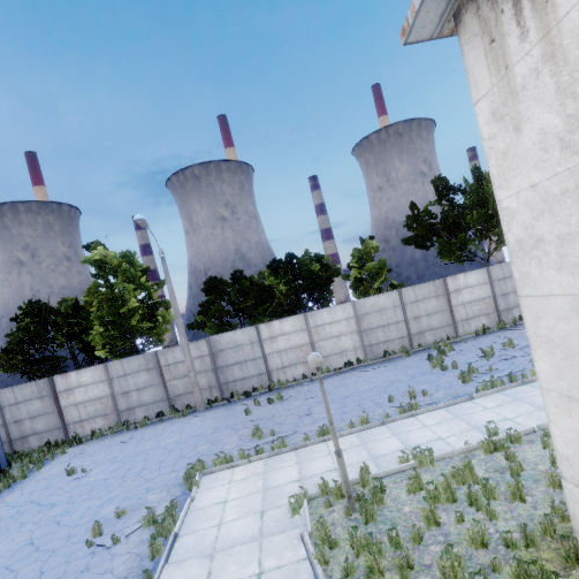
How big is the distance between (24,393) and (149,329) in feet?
23.2

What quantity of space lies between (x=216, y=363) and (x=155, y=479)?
30.7 ft

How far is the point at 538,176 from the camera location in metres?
4.28

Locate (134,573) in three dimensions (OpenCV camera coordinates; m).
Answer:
(-3.17, 5.86, 7.46)

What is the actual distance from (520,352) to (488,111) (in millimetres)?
13966

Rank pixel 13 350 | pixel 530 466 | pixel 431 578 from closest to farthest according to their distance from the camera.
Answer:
pixel 431 578 < pixel 530 466 < pixel 13 350

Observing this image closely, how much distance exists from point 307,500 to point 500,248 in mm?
22178

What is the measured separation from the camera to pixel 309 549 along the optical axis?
21.6ft

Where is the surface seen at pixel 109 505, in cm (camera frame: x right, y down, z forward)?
(-535, 652, 1101)

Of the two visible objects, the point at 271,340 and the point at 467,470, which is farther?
the point at 271,340

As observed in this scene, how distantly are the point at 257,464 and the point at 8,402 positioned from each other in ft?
56.0

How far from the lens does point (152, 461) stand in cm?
1400

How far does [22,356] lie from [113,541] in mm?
18936

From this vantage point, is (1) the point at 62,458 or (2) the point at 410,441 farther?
(1) the point at 62,458

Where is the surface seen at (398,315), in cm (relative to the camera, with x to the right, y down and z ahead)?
(660, 166, 2174)

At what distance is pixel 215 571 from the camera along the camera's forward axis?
6858mm

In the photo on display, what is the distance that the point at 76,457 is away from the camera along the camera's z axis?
17.2 m

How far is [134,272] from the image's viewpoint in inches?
885

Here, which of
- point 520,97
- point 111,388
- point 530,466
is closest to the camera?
point 520,97

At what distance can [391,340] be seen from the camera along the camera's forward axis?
21.7 metres

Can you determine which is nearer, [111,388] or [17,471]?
[17,471]

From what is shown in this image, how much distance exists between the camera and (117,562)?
316 inches

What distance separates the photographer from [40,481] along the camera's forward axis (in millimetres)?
14986
